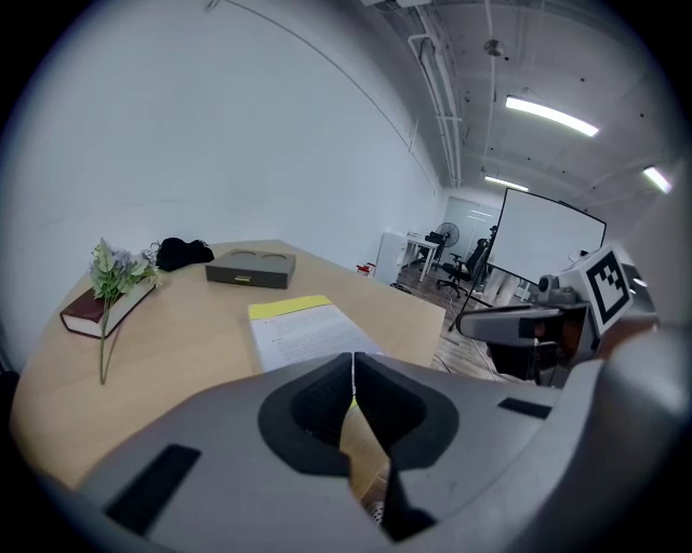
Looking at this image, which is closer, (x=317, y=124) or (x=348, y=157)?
(x=317, y=124)

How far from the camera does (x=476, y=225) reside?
4031 mm

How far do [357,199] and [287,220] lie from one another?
0.81 m

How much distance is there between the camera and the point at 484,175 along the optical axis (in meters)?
3.52

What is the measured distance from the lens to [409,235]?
3.25 meters

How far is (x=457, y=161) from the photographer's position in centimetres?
285.3

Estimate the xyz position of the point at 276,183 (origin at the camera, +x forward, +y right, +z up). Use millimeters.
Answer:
(851, -444, 552)

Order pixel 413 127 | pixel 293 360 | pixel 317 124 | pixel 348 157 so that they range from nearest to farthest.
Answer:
pixel 293 360 → pixel 317 124 → pixel 348 157 → pixel 413 127

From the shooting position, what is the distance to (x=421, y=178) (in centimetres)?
277.2

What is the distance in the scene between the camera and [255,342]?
242 mm

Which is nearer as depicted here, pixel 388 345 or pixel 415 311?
pixel 388 345

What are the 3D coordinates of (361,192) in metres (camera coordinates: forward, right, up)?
(1.548, 0.113, 0.836)

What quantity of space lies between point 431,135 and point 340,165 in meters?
3.06

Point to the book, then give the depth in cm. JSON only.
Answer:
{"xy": [303, 331], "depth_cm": 27.9}

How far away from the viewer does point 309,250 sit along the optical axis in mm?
1277

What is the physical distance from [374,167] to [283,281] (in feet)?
5.57

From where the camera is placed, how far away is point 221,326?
25.1 centimetres

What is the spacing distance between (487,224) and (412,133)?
3.64 meters
